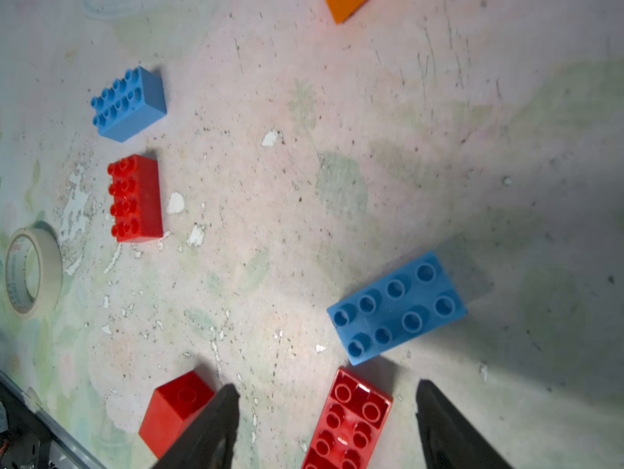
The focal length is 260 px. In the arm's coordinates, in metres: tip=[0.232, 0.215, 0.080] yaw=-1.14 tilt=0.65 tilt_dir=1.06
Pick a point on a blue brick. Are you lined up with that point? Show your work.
Blue brick: pixel (395, 306)
Going straight down, the gripper lands at: (357, 353)
Offset right in the image ≈ 0.018 m
Offset up in the image ≈ 0.023 m
Image right, in the arm's axes = (cos(yaw), sin(yaw)) = (cos(-1.14), sin(-1.14)) = (0.418, -0.909)
Image up, in the arm's axes = (-sin(yaw), cos(yaw)) = (0.909, 0.418)
Move = offset right * image right + offset up * image up = 0.018 * (0.418, -0.909) + 0.023 * (0.909, 0.418) = (0.028, -0.007) m
Target = tip + move = (0.232, 0.215) + (0.028, -0.007) = (0.260, 0.208) m
Length of the move = sqrt(0.028^2 + (-0.007)^2) = 0.029 m
Lined up (within 0.02 m)? 0.029 >= 0.02, so no
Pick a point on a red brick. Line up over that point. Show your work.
Red brick: pixel (348, 423)
Going straight down, the gripper lands at: (357, 353)
Offset right in the image ≈ -0.007 m
Offset up in the image ≈ -0.036 m
Image right, in the arm's axes = (cos(yaw), sin(yaw)) = (cos(-1.14), sin(-1.14)) = (0.418, -0.909)
Image up, in the arm's axes = (-sin(yaw), cos(yaw)) = (0.909, 0.418)
Move = offset right * image right + offset up * image up = -0.007 * (0.418, -0.909) + (-0.036) * (0.909, 0.418) = (-0.036, -0.009) m
Target = tip + move = (0.232, 0.215) + (-0.036, -0.009) = (0.196, 0.206) m
Length of the move = sqrt((-0.036)^2 + (-0.009)^2) = 0.037 m
Lined up before the move (within 0.02 m)? 0.037 >= 0.02, so no
